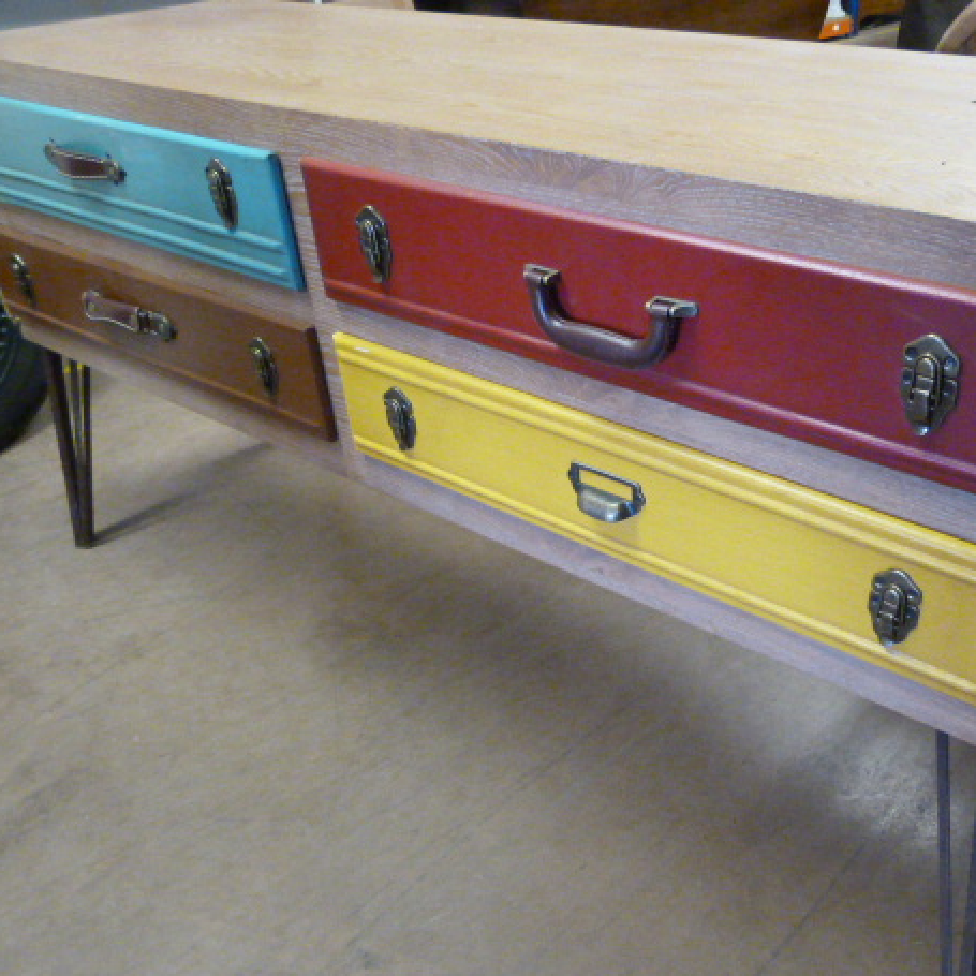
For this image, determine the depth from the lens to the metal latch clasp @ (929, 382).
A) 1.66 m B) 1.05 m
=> B)
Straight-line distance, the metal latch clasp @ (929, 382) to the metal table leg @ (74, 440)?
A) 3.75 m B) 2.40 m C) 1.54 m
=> C)
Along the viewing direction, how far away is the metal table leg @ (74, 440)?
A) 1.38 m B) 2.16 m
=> B)
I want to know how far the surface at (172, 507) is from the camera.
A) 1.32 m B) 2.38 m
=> B)
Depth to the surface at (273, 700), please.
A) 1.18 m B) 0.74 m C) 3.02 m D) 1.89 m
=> D)
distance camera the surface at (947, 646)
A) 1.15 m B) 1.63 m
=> A)
